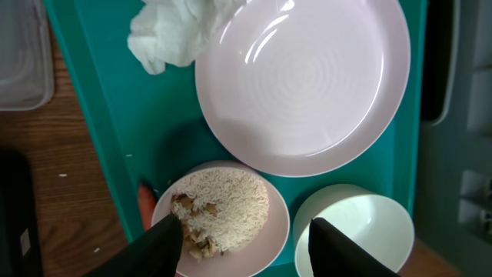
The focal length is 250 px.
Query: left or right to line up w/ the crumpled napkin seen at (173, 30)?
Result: left
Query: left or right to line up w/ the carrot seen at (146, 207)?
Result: left
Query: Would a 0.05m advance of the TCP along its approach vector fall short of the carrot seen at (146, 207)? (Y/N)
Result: Y.
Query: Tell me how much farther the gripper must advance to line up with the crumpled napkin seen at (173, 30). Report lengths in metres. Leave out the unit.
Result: 0.125
